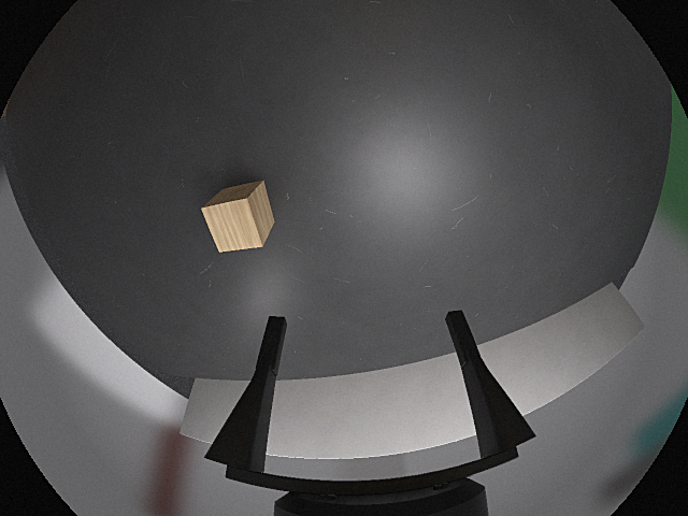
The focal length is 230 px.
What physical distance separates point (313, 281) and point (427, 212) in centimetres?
15.4

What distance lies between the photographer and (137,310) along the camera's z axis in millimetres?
326

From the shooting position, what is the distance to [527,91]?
13.7 cm

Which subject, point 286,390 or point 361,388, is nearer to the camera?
point 361,388

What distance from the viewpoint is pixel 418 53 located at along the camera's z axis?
0.13 m

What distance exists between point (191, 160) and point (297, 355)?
1.143 ft

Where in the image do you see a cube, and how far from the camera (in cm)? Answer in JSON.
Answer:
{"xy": [240, 216], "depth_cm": 17.4}

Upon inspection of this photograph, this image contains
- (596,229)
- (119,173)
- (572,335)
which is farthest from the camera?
(572,335)

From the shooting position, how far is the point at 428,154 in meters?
0.19

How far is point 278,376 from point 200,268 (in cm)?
31.4

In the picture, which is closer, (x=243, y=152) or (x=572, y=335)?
(x=243, y=152)

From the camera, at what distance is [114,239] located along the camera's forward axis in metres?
0.23

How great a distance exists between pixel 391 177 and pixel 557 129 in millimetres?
220

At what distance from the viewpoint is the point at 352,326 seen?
0.33 meters

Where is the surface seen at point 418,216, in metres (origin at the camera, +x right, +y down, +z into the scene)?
(0.077, -0.043, 0.228)

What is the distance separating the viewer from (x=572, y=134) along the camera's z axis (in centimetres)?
15.3

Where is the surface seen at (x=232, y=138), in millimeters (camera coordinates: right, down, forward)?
(-102, -109, 174)

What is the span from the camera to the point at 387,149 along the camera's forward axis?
0.19 metres
